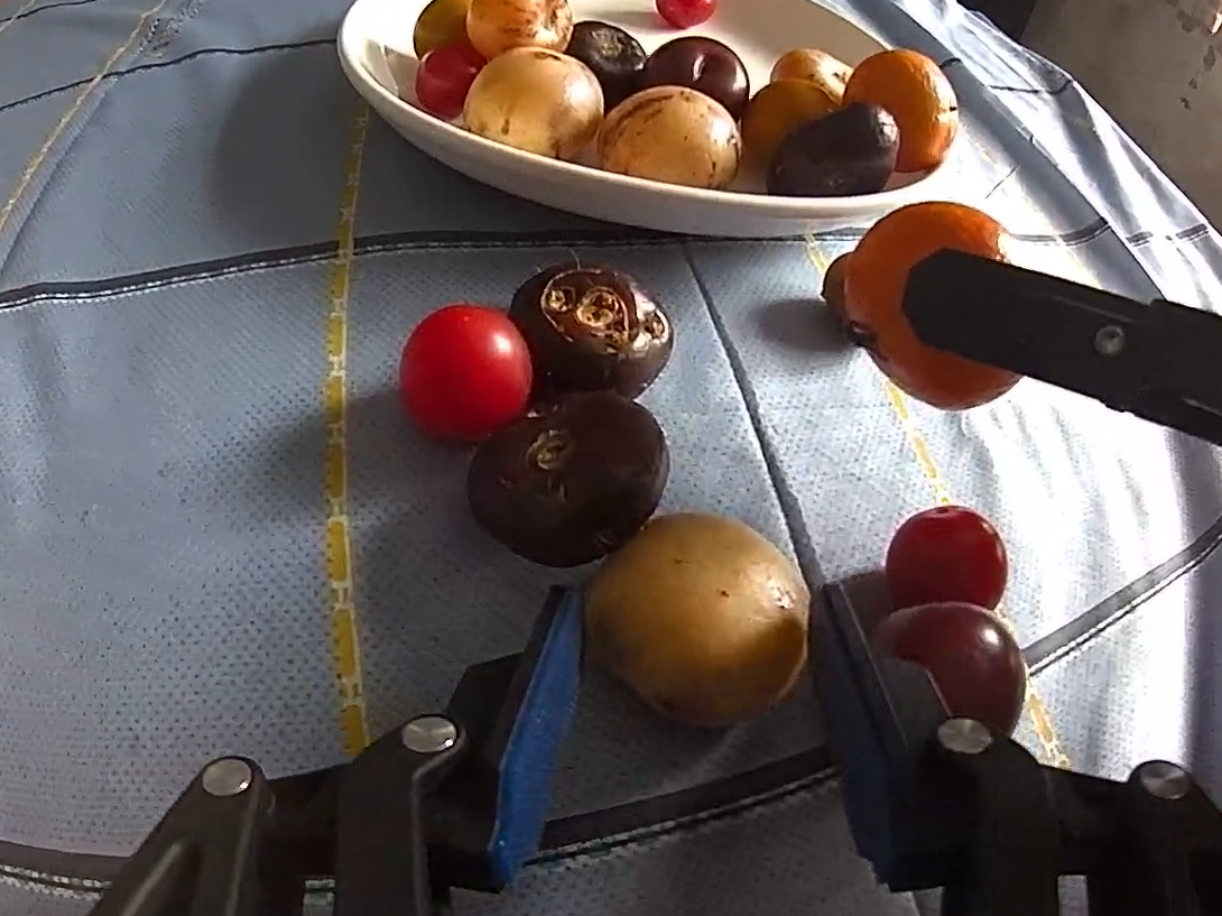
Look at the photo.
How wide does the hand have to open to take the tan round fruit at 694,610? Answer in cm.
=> 4 centimetres
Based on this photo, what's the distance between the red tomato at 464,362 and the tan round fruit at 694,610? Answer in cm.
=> 7 centimetres
